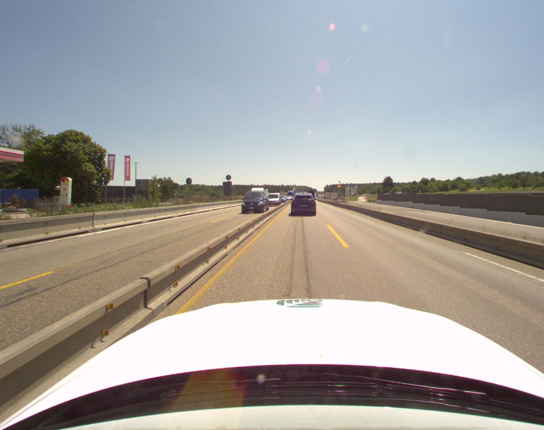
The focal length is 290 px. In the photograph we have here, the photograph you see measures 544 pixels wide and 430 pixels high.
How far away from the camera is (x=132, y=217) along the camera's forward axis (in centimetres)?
1598

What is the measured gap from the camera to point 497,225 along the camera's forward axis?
1448 inches

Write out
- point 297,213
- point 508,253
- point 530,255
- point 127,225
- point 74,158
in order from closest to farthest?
point 530,255 < point 508,253 < point 127,225 < point 297,213 < point 74,158

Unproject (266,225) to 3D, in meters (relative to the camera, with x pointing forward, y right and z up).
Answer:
(14.34, -0.21, -0.48)

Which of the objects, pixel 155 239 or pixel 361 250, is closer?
pixel 361 250

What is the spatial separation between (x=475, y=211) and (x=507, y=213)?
989 cm

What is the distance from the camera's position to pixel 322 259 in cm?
654

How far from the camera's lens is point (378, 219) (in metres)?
17.7

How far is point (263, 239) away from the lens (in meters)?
9.79

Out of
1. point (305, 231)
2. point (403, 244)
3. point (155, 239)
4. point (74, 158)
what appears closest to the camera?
point (403, 244)

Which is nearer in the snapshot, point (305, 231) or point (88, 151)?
point (305, 231)

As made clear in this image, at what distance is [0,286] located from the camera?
294 cm

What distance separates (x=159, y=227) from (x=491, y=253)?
45.0 feet

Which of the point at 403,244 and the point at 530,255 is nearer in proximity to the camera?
the point at 530,255

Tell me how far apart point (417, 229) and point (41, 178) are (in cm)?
4927

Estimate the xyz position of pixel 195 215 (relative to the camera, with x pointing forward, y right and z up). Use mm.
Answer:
(22625, -5790, -9)

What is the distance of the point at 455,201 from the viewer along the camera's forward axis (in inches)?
2624

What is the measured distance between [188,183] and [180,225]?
1188 centimetres

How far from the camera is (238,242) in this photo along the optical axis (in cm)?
875

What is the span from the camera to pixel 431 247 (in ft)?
26.1

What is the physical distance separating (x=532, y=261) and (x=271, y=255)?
19.5 ft

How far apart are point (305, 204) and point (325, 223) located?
4755 mm

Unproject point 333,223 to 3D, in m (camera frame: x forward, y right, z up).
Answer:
(14.57, 3.21, -0.43)
